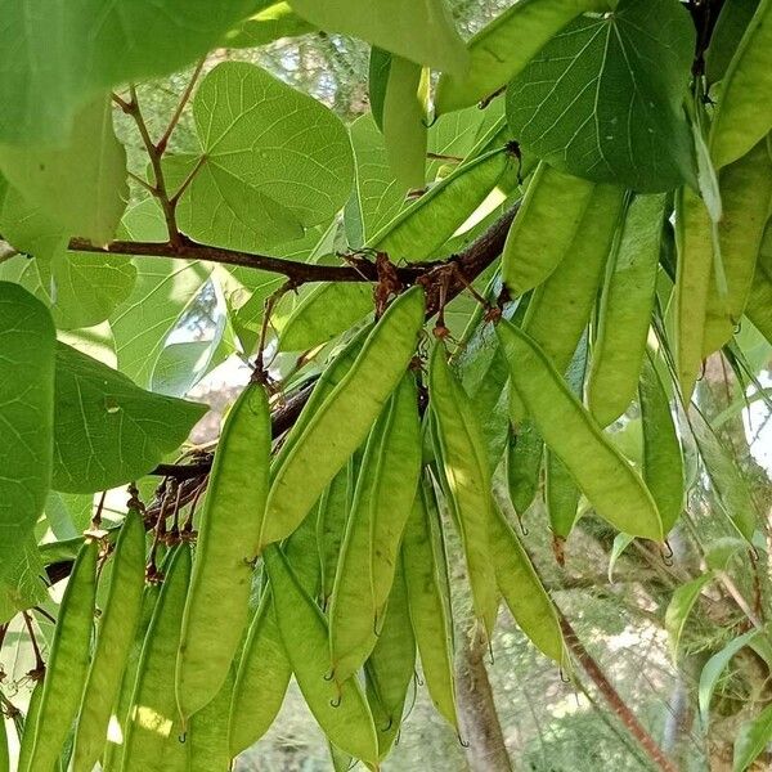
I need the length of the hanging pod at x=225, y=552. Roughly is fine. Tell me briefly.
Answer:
Somewhere around 90 millimetres.
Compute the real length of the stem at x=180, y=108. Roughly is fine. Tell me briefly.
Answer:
About 29 millimetres.
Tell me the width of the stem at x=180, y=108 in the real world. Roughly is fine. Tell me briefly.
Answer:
I'd put it at 2 millimetres.
